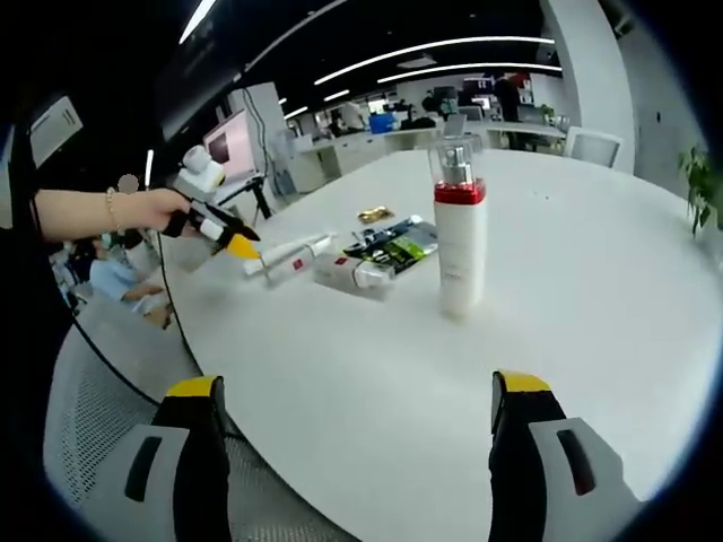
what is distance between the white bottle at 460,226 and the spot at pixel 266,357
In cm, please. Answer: 24.0 centimetres
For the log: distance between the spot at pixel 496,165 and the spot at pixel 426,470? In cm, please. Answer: 78.8 centimetres
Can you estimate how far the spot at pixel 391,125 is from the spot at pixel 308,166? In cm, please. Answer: 166.1 centimetres
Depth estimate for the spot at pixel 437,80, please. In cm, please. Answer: 383.6 centimetres
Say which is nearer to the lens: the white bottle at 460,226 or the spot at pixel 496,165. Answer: The white bottle at 460,226
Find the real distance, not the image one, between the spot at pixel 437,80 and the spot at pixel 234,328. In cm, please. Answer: 593.9 centimetres
